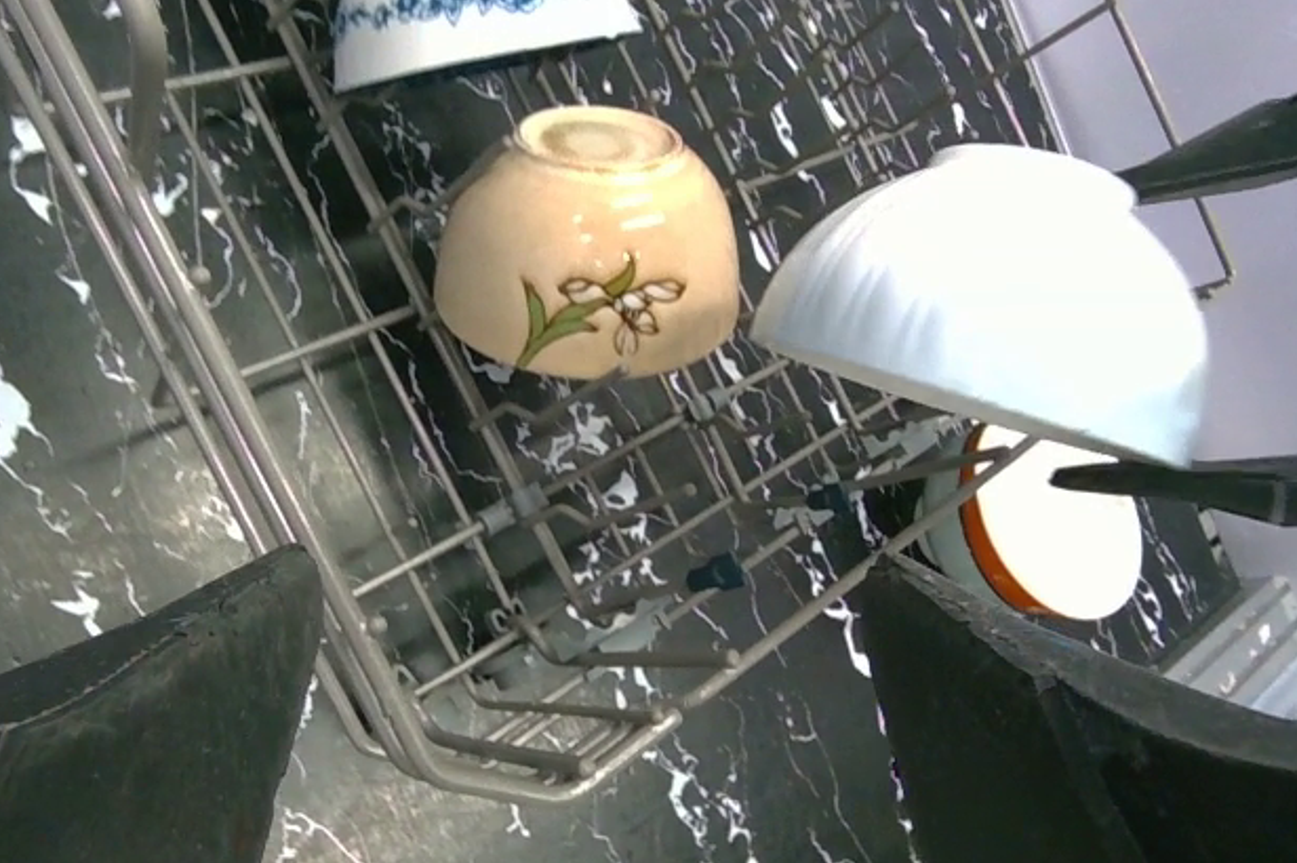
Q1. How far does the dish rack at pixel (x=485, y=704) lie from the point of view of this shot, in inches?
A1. 14.8 inches.

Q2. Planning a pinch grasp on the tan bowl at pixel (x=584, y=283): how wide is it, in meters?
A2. 0.102 meters.

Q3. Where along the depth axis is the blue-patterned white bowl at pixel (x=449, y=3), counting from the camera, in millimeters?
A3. 289 millimeters.

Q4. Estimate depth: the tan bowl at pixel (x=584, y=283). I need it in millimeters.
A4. 294 millimeters.

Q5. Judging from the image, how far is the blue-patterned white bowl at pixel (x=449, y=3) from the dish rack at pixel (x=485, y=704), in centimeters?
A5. 26.2 centimeters.

